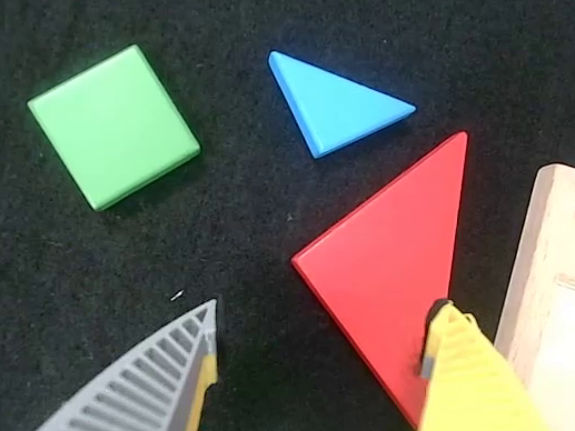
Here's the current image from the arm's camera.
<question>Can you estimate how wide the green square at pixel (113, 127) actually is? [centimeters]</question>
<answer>3.5 cm.</answer>
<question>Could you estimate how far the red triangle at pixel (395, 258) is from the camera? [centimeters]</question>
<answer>15.0 cm.</answer>
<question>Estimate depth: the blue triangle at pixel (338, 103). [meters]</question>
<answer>0.152 m.</answer>
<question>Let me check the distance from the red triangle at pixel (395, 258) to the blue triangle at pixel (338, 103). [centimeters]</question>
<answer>4.9 cm.</answer>
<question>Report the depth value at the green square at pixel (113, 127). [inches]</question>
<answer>5.6 in.</answer>
